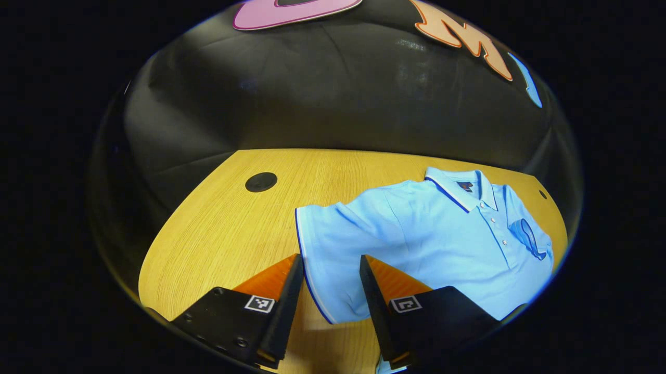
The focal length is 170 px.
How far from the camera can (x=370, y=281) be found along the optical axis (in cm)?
10.1

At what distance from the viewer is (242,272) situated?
132 millimetres

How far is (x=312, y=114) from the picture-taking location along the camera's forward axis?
281 millimetres

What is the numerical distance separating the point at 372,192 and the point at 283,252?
0.145 metres

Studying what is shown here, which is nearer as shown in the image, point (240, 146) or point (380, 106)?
point (380, 106)

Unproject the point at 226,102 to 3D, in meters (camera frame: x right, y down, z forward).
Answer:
(-0.221, -0.209, 0.249)

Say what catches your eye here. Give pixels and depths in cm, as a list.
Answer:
- light-blue polo shirt (431,239): 15.7 cm
- collar (460,188): 23.0 cm
- wooden table (223,228): 17.6 cm

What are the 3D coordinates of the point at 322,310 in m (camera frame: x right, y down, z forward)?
(-0.008, 0.112, 0.102)

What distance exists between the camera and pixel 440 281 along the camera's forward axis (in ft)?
0.364

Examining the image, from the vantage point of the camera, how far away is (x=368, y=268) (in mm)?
119

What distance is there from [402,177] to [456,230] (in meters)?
0.140

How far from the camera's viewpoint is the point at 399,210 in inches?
7.94

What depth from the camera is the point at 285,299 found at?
7.6 centimetres

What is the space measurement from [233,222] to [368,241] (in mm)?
166

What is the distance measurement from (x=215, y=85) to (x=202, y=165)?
246 mm

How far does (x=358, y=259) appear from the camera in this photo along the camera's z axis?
14.6cm

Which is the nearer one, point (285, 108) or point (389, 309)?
point (389, 309)

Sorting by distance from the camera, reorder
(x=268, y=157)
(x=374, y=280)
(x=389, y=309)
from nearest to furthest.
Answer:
(x=389, y=309) → (x=374, y=280) → (x=268, y=157)
